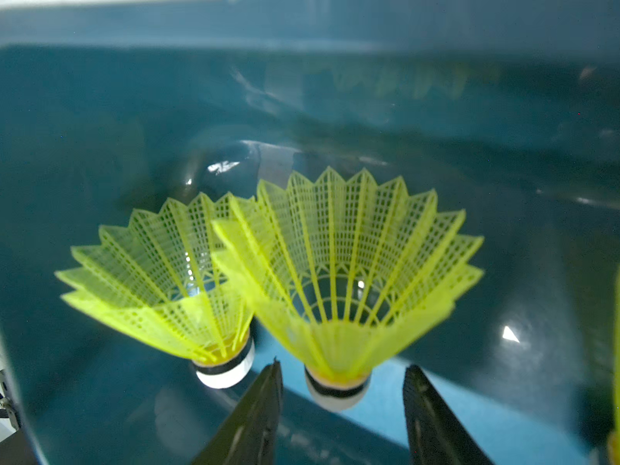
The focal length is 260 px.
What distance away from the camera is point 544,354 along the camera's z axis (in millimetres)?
80

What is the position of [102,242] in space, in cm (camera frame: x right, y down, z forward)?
(-7.2, 0.3, 9.9)

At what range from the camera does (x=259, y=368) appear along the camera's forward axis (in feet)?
0.45

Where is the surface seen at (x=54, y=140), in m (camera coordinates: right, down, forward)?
(-0.073, -0.025, 0.083)

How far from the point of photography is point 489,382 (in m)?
0.09

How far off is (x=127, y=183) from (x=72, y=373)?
2.88 inches

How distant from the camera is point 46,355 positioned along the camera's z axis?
0.10 meters

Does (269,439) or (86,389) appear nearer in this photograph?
(269,439)

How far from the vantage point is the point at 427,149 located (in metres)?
0.08

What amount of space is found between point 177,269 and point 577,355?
0.14 meters

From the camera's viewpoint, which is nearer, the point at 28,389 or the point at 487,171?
the point at 487,171

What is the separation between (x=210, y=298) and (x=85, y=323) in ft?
0.17

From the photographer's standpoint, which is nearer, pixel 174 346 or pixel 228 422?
pixel 228 422

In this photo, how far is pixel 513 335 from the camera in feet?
0.27

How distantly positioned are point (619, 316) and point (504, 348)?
0.106 feet

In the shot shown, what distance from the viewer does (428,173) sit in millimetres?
81

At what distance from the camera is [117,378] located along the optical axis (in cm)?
12.3

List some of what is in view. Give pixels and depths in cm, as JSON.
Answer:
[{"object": "dark teal storage box", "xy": [83, 121], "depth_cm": 8.3}]
